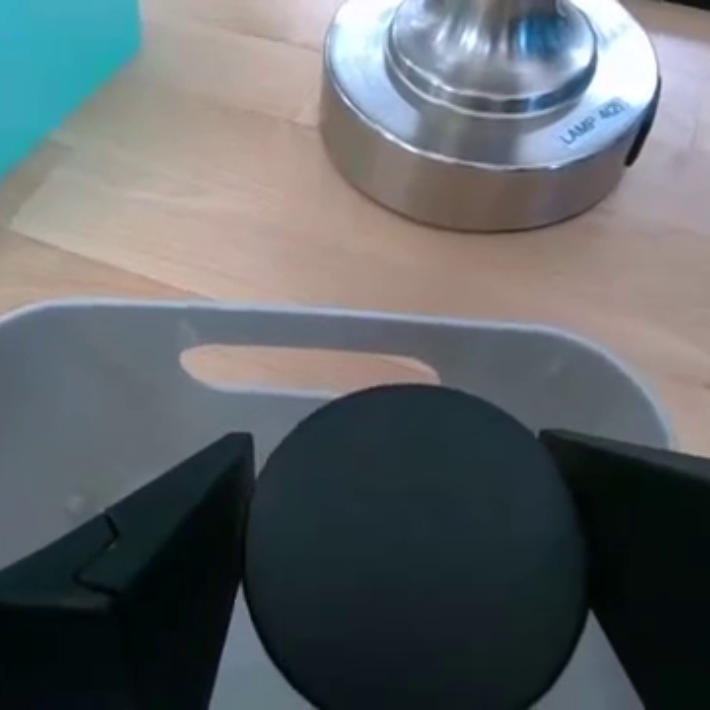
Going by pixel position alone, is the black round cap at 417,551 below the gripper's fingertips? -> yep
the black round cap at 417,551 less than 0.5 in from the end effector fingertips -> nope
